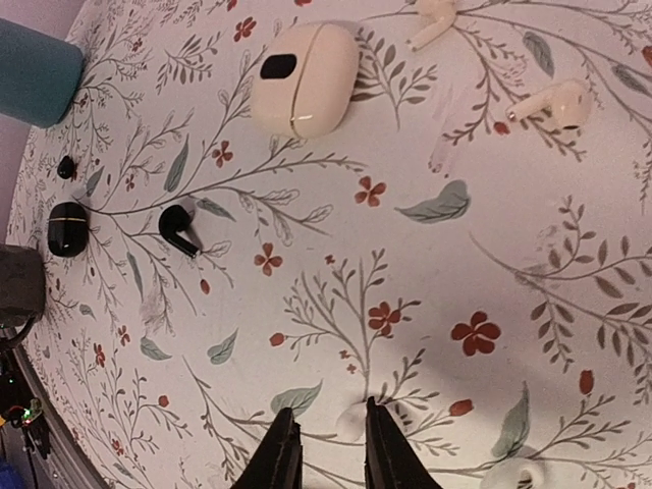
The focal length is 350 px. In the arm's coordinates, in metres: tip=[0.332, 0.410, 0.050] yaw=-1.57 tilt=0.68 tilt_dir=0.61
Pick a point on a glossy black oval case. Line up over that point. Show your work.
Glossy black oval case: at (67, 227)
Where the gripper would land: (374, 382)
Offset right in the picture ≈ -0.228 m
Offset up in the picture ≈ 0.081 m
Picture right, in the arm's axes = (cos(yaw), sin(yaw)) = (cos(-1.57), sin(-1.57)) = (0.001, -1.000)
Picture up, in the arm's axes = (-sin(yaw), cos(yaw)) = (1.000, 0.001)
Move = offset right × picture right + offset up × picture up = -0.228 × (0.001, -1.000) + 0.081 × (1.000, 0.001) = (0.081, 0.228) m
Goal = tip + move = (0.332, 0.410) + (0.081, 0.228) = (0.413, 0.638) m
Length of the move = √(0.081² + 0.228²) = 0.242 m
Lined up before moving (within 0.02 m)? 0.242 ≥ 0.02, so no
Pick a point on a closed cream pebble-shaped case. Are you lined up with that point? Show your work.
Closed cream pebble-shaped case: at (303, 79)
Where the gripper would land: (374, 382)
Offset right in the picture ≈ -0.016 m
Offset up in the picture ≈ 0.119 m
Picture right, in the arm's axes = (cos(yaw), sin(yaw)) = (cos(-1.57), sin(-1.57)) = (0.001, -1.000)
Picture up, in the arm's axes = (-sin(yaw), cos(yaw)) = (1.000, 0.001)
Move = offset right × picture right + offset up × picture up = -0.016 × (0.001, -1.000) + 0.119 × (1.000, 0.001) = (0.119, 0.016) m
Goal = tip + move = (0.332, 0.410) + (0.119, 0.016) = (0.451, 0.426) m
Length of the move = √(0.119² + 0.016²) = 0.120 m
Lined up (within 0.02 m)? 0.120 ≥ 0.02, so no
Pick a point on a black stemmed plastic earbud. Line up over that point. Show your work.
Black stemmed plastic earbud: at (179, 229)
Where the gripper would land: (374, 382)
Offset right in the picture ≈ -0.103 m
Offset up in the picture ≈ 0.070 m
Picture right, in the arm's axes = (cos(yaw), sin(yaw)) = (cos(-1.57), sin(-1.57)) = (0.001, -1.000)
Picture up, in the arm's axes = (-sin(yaw), cos(yaw)) = (1.000, 0.001)
Move = offset right × picture right + offset up × picture up = -0.103 × (0.001, -1.000) + 0.070 × (1.000, 0.001) = (0.070, 0.103) m
Goal = tip + move = (0.332, 0.410) + (0.070, 0.103) = (0.402, 0.513) m
Length of the move = √(0.070² + 0.103²) = 0.125 m
Lined up before moving (within 0.02 m)? 0.125 ≥ 0.02, so no
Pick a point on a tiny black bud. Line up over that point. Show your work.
Tiny black bud: at (67, 167)
Where the gripper would land: (374, 382)
Offset right in the picture ≈ -0.269 m
Offset up in the picture ≈ 0.141 m
Picture right, in the arm's axes = (cos(yaw), sin(yaw)) = (cos(-1.57), sin(-1.57)) = (0.001, -1.000)
Picture up, in the arm's axes = (-sin(yaw), cos(yaw)) = (1.000, 0.001)
Move = offset right × picture right + offset up × picture up = -0.269 × (0.001, -1.000) + 0.141 × (1.000, 0.001) = (0.141, 0.269) m
Goal = tip + move = (0.332, 0.410) + (0.141, 0.269) = (0.473, 0.679) m
Length of the move = √(0.141² + 0.269²) = 0.304 m
Lined up before moving (within 0.02 m)? 0.304 ≥ 0.02, so no
